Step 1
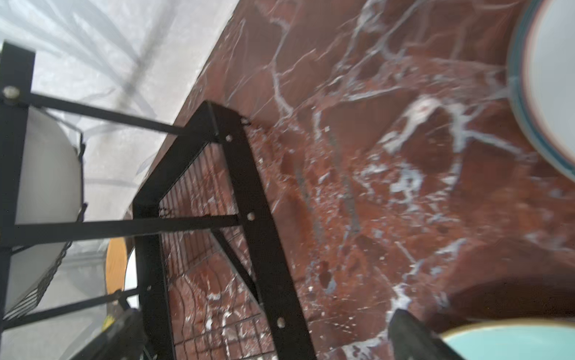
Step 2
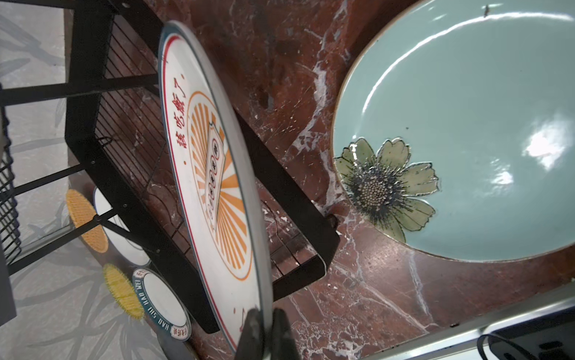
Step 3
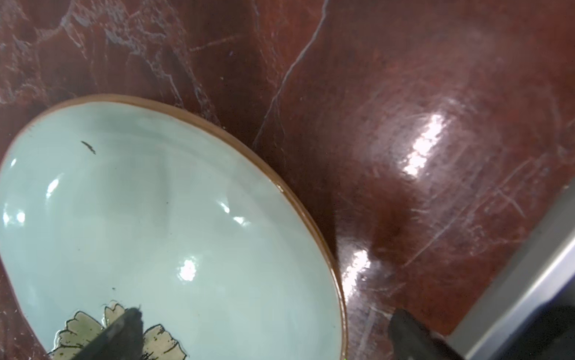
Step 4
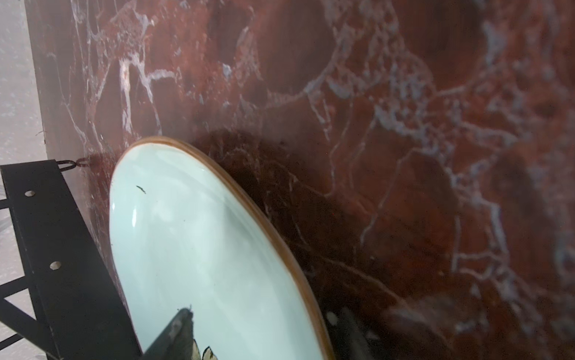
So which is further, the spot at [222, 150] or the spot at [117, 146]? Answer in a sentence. Between the spot at [222, 150] and the spot at [117, 146], the object deeper in the scene is the spot at [117, 146].
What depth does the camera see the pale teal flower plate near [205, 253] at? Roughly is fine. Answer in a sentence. The distance from the camera to the pale teal flower plate near [205, 253] is 13 centimetres.
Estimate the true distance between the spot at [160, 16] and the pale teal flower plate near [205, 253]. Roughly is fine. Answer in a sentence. From the spot at [160, 16] to the pale teal flower plate near [205, 253] it is 13 centimetres.
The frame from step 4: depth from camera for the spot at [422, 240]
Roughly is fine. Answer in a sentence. The distance between the lens and the spot at [422, 240] is 8 centimetres.
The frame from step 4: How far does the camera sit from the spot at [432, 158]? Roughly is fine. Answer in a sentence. In camera coordinates, the spot at [432, 158] has a depth of 7 centimetres.
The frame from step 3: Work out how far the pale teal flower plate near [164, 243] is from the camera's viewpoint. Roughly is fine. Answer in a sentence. The pale teal flower plate near [164, 243] sits 13 centimetres from the camera.
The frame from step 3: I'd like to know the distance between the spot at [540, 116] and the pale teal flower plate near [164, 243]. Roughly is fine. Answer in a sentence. Going straight from the spot at [540, 116] to the pale teal flower plate near [164, 243] covers 17 centimetres.
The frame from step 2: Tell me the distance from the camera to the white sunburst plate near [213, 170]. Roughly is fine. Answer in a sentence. Seen from the camera, the white sunburst plate near [213, 170] lies at a depth of 14 centimetres.
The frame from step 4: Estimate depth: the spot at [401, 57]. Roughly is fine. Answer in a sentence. The camera sees the spot at [401, 57] at a depth of 7 centimetres.
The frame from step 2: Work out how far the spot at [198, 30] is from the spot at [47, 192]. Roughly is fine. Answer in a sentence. The real-world distance between the spot at [198, 30] and the spot at [47, 192] is approximately 71 centimetres.
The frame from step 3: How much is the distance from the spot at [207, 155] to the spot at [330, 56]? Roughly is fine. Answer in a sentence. Taking depth into account, the spot at [207, 155] and the spot at [330, 56] are 6 centimetres apart.
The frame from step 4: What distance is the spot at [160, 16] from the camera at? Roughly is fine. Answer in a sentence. The spot at [160, 16] lies at roughly 13 centimetres from the camera.
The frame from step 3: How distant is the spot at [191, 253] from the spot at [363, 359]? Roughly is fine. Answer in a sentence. The spot at [191, 253] lies at a distance from the spot at [363, 359] of about 11 centimetres.
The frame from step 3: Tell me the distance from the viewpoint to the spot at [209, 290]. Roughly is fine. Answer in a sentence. The camera is separated from the spot at [209, 290] by 13 centimetres.
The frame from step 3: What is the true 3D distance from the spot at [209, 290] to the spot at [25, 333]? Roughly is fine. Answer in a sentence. A straight line from the spot at [209, 290] to the spot at [25, 333] would be 20 centimetres long.
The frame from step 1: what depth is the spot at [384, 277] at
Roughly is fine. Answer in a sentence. From the lens, the spot at [384, 277] is about 23 centimetres away.
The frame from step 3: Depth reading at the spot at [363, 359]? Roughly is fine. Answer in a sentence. The spot at [363, 359] appears at a camera distance of 14 centimetres.
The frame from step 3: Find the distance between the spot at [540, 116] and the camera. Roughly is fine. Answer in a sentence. The spot at [540, 116] sits 10 centimetres from the camera.
